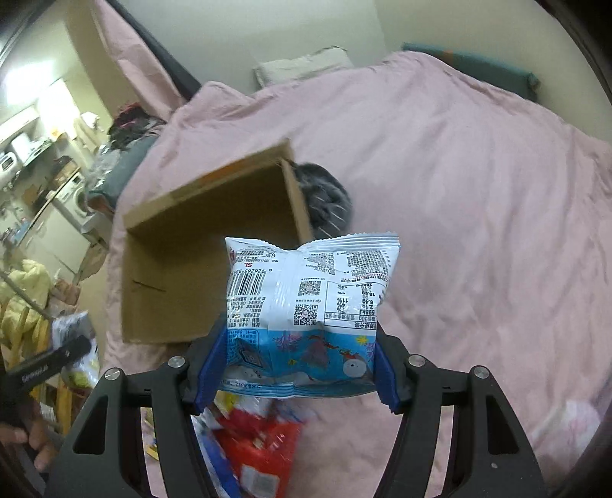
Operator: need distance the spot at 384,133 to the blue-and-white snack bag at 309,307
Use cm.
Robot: 53.4 centimeters
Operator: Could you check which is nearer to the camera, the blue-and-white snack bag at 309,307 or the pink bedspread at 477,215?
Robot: the blue-and-white snack bag
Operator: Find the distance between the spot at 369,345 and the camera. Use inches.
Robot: 3.3 inches
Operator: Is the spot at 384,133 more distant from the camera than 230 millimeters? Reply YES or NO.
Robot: YES
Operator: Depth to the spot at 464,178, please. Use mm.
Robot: 329 millimeters
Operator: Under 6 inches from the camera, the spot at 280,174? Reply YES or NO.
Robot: NO
